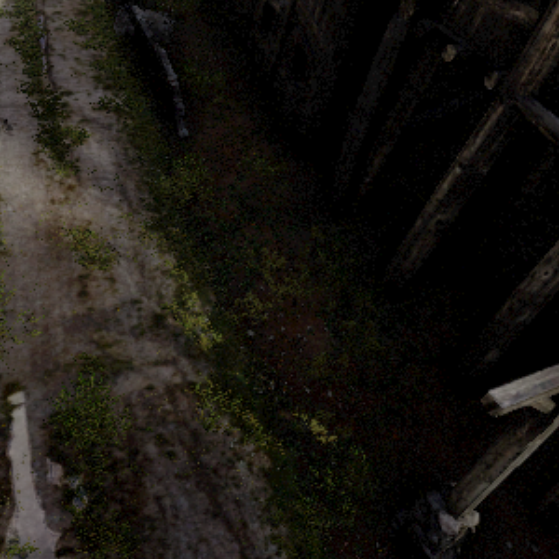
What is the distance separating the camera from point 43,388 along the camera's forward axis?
9.81 m

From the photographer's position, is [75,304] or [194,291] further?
[194,291]

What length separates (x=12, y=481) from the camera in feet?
29.2

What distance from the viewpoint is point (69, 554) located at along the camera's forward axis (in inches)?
336

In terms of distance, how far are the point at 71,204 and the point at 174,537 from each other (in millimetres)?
6856

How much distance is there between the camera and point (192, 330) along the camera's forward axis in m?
11.3

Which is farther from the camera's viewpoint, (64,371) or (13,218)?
(13,218)

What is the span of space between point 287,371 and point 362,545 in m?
2.96

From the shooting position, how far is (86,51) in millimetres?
15825

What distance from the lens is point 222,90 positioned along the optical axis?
1654cm

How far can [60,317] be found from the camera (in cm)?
1068

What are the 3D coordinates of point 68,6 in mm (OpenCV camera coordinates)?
(-6634, -8552, 17029)

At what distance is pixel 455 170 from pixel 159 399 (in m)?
6.60

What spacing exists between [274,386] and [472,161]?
531 cm

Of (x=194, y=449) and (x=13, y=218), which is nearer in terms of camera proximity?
(x=194, y=449)

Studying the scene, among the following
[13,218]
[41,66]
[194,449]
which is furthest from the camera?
[41,66]

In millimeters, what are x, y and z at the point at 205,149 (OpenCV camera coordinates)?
(-1892, -3308, 14669)

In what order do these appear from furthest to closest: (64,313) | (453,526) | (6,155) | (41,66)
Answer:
(41,66) > (6,155) > (64,313) > (453,526)

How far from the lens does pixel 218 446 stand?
10071mm

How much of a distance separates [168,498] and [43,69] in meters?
11.5

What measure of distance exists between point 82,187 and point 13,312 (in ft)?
11.4

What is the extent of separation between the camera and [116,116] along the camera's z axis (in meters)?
14.4

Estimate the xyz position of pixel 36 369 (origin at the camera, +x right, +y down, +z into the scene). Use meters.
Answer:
(-4.12, 1.49, 9.96)
